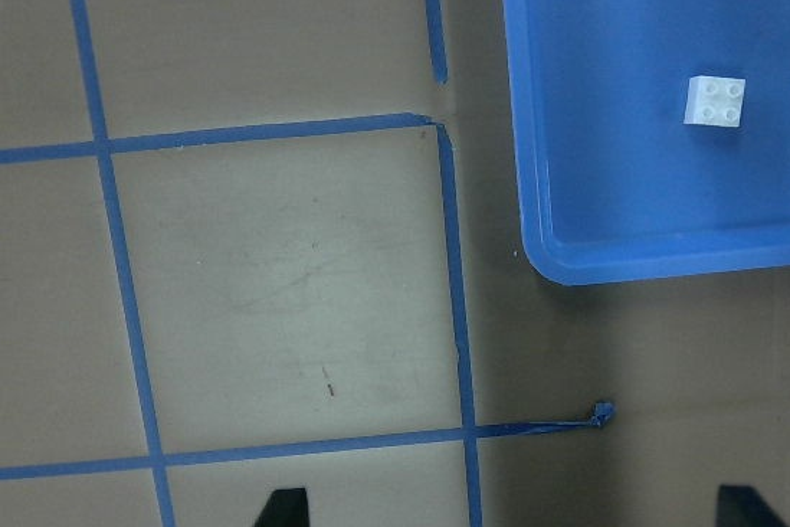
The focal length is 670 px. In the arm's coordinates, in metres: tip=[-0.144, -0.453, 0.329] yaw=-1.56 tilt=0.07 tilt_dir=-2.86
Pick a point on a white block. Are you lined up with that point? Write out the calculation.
White block: pixel (714, 97)
Going straight down, the gripper lands at: (472, 253)
Gap right in the picture ≈ 0.165 m
Gap up in the picture ≈ 0.110 m
Picture right, in the arm's axes = (cos(yaw), sin(yaw)) = (cos(-1.56), sin(-1.56)) = (0.011, -1.000)
Picture up, in the arm's axes = (-sin(yaw), cos(yaw)) = (1.000, 0.011)
Move = gap right · picture right + gap up · picture up = 0.165 · (0.011, -1.000) + 0.110 · (1.000, 0.011) = (0.112, -0.164) m
Goal = tip + move = (-0.144, -0.453) + (0.112, -0.164) = (-0.032, -0.617) m
Distance to move = √(0.112² + (-0.164)²) = 0.199 m
Lined up (within 0.02 m)? 0.199 ≥ 0.02, so no
